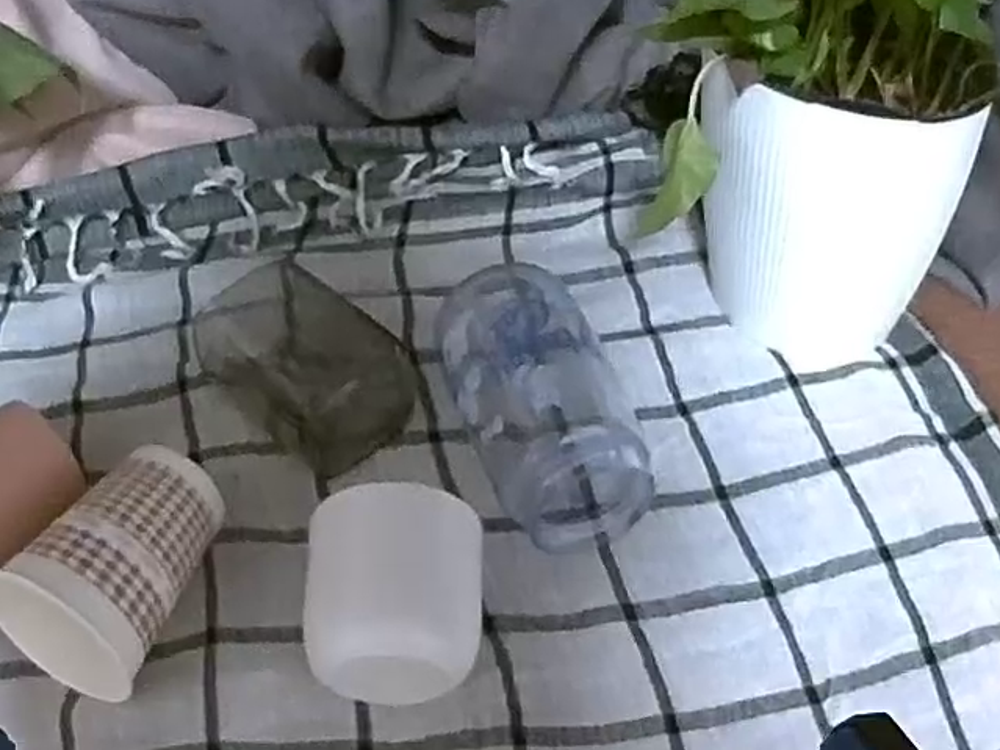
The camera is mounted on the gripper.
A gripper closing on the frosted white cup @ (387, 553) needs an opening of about 63 millimeters.
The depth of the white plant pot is 383 millimeters.
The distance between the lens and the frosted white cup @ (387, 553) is 339 millimeters.
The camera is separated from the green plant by 370 millimeters.
